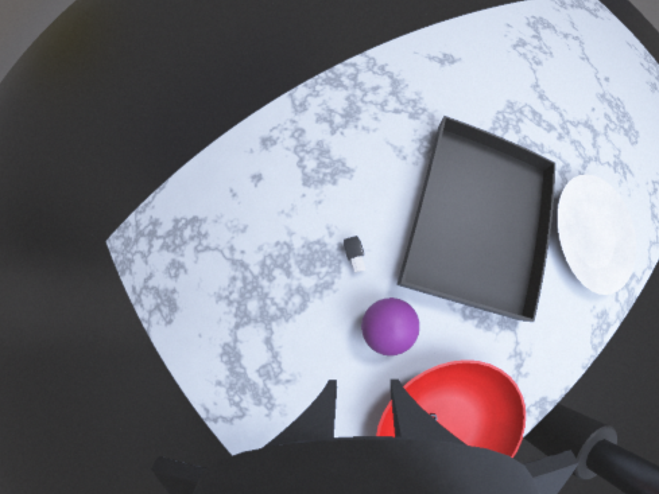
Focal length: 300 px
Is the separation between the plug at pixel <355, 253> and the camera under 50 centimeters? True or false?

true

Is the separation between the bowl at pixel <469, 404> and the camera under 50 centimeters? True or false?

true

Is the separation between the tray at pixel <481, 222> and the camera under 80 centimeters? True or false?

true

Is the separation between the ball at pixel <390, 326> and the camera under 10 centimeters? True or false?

false

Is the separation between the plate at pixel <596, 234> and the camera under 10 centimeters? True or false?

false

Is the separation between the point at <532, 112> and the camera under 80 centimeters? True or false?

true

